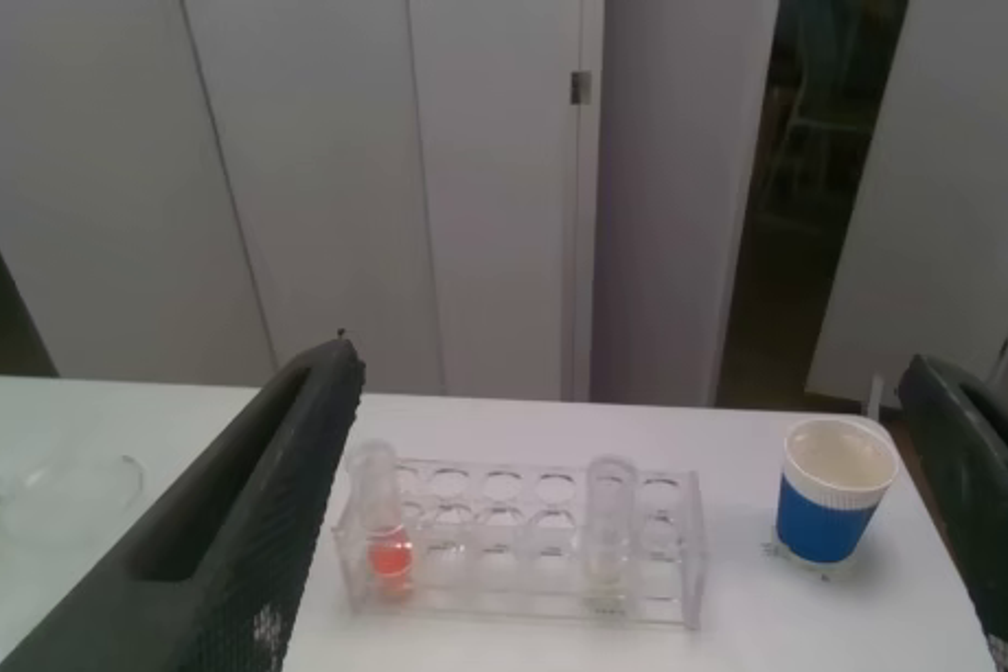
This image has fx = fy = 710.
How wide do my fingers need to spread to hold the cup at (842,458)?
about 6.8 centimetres
Tell me the distance from the viewpoint to the cup at (842,458).
about 50.1 centimetres
What would the cup at (842,458) measure tip to tip?
about 10.3 centimetres
